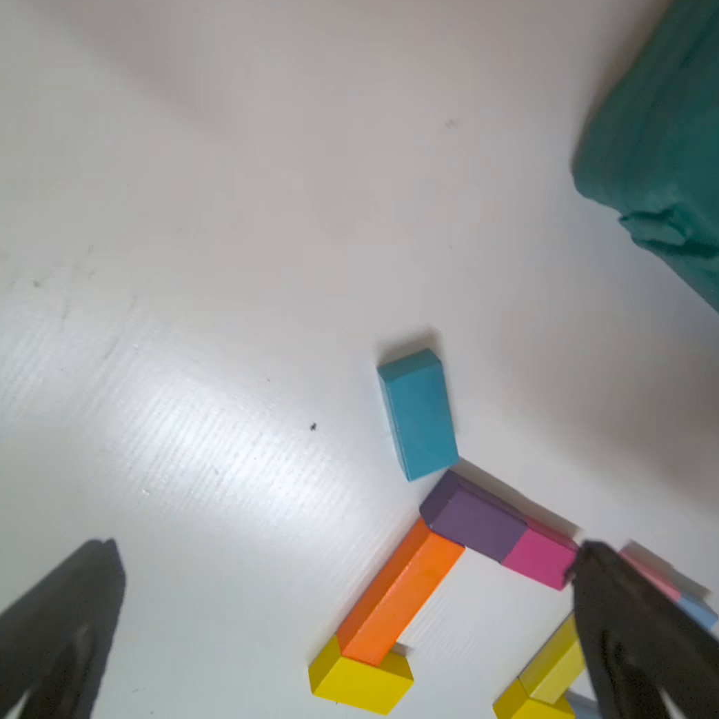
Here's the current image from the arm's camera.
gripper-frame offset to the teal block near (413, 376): Right by 32 mm, down by 40 mm, forward by 119 mm.
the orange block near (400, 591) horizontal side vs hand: Right.
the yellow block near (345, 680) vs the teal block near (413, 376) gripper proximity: The teal block.
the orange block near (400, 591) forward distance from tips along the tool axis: 103 mm.
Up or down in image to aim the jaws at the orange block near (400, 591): Down.
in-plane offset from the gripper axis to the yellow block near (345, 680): Left by 1 mm, down by 221 mm.
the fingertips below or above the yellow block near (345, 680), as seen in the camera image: Above.
